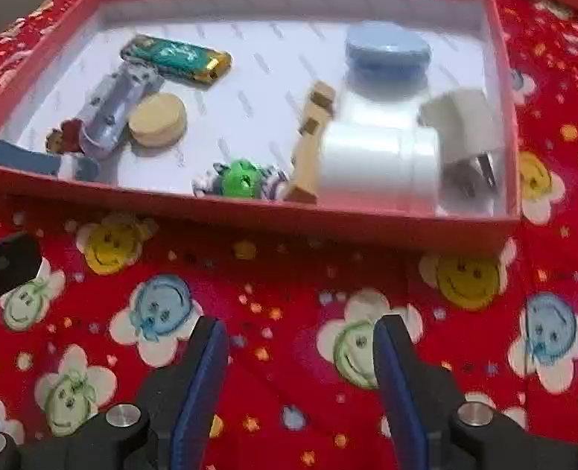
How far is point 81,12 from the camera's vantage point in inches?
11.13

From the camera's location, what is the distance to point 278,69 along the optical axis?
0.247 metres

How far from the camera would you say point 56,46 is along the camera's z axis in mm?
268

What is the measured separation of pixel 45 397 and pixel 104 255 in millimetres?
70

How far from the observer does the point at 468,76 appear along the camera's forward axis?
22.7cm

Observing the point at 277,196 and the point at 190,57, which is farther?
the point at 190,57

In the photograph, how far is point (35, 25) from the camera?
15.96 inches

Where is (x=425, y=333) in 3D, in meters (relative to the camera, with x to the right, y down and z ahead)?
(0.051, 0.037, 0.163)

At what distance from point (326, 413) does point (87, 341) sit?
0.337 feet

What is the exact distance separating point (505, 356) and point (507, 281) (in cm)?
3.1

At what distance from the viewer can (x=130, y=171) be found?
221 millimetres

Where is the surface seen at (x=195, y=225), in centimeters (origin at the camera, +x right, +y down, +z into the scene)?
(-4.1, -0.4, 19.8)

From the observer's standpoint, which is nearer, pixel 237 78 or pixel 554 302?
pixel 554 302

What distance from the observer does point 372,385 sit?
156 mm

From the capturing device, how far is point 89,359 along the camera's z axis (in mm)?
173

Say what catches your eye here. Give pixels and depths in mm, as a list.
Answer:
- round tan disc [156,121]: 221 mm
- blue lidded jar [389,57]: 183 mm
- shallow red box [229,217]: 179 mm
- green bar [176,57]: 250 mm
- green toy [240,178]: 184 mm
- white bottle [378,158]: 156 mm

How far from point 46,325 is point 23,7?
141.3cm

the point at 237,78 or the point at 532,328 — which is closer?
the point at 532,328
